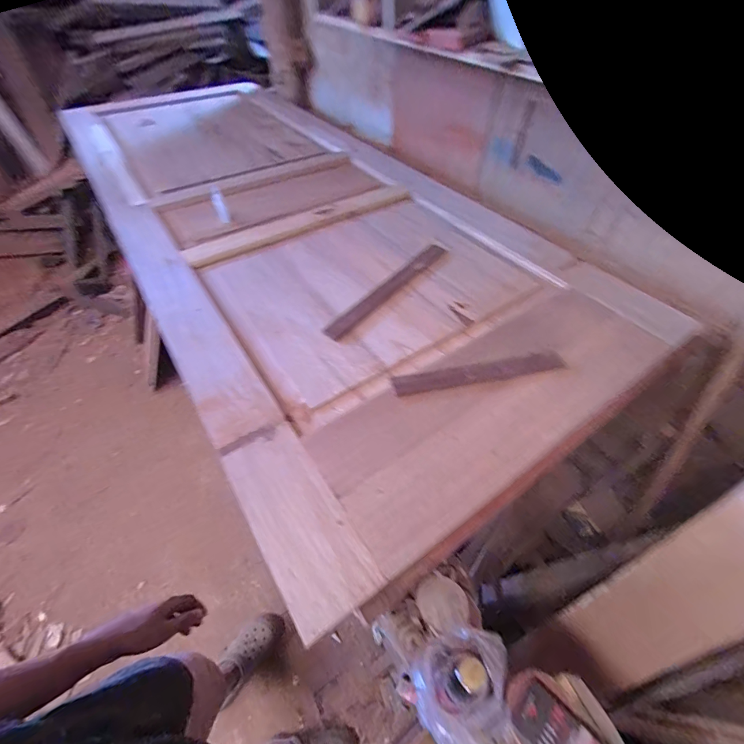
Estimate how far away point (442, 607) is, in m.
0.584
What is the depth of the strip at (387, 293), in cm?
72.6
